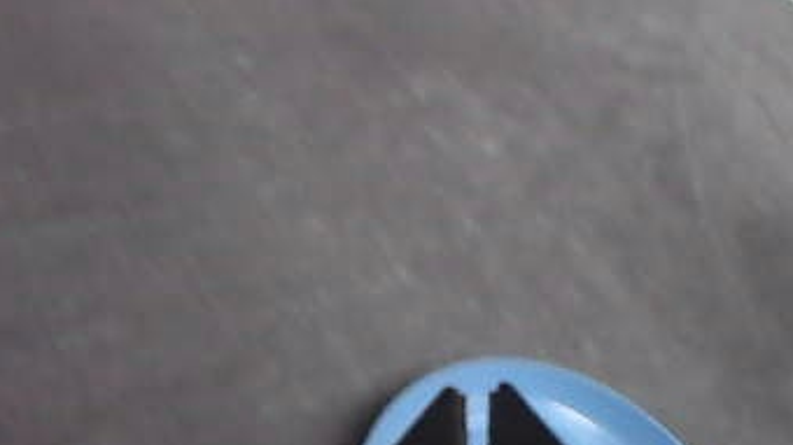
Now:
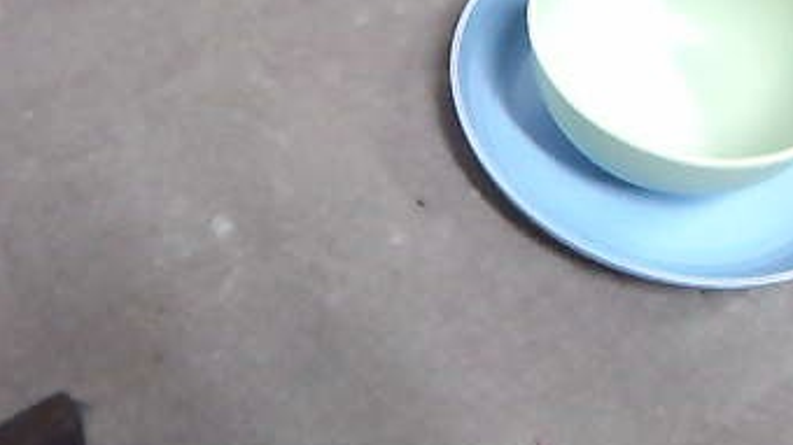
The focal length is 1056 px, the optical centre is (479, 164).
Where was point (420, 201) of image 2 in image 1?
out of view
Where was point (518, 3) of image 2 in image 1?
hidden
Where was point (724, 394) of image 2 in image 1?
out of view
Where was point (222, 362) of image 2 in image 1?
out of view
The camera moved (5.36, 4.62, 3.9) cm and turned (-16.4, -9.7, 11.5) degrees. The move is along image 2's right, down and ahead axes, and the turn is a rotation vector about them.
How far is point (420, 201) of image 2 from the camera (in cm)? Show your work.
Same point in image 1: out of view, so can't triangulate
Depth ≈ 43.8 cm
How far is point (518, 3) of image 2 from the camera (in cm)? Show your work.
Same point in image 1: hidden, so can't triangulate
Depth ≈ 49.0 cm
